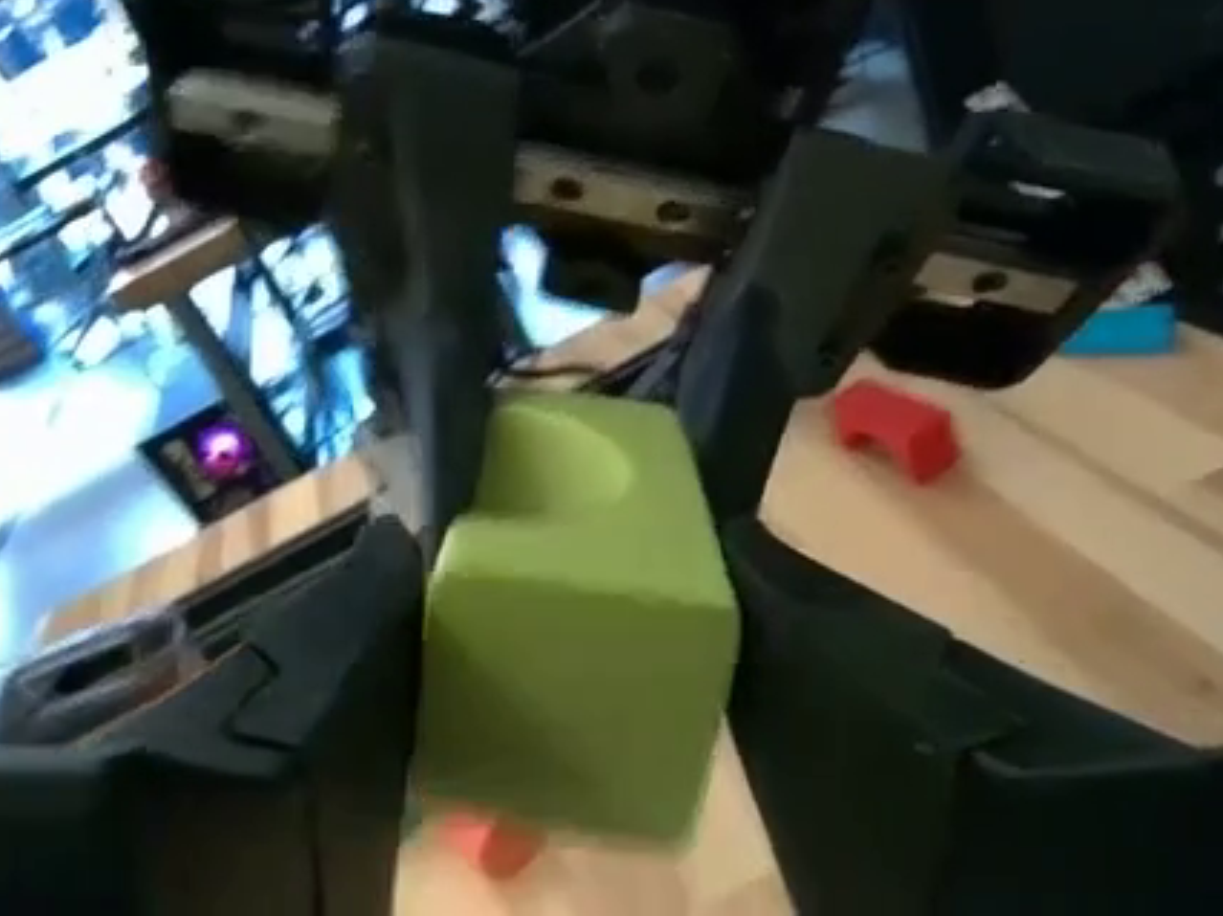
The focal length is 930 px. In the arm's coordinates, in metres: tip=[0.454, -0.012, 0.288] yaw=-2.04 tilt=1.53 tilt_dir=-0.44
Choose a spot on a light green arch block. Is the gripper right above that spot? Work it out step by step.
Light green arch block: pixel (587, 598)
Spot straight below the gripper: (563, 570)
Gap right in the image ≈ 0.005 m
Gap up in the image ≈ -0.020 m
Image right, in the arm's axes = (cos(yaw), sin(yaw)) = (cos(-2.04), sin(-2.04)) = (-0.452, -0.892)
Image up, in the arm's axes = (-sin(yaw), cos(yaw)) = (0.892, -0.452)
Move = gap right × image right + gap up × image up = 0.005 × (-0.452, -0.892) + (-0.020) × (0.892, -0.452) = (-0.020, 0.005) m
Target = tip + move = (0.454, -0.012) + (-0.020, 0.005) = (0.434, -0.007) m
Distance to move = √((-0.020)² + 0.005²) = 0.021 m
Lined up (within 0.02 m)? 0.021 ≥ 0.02, so no
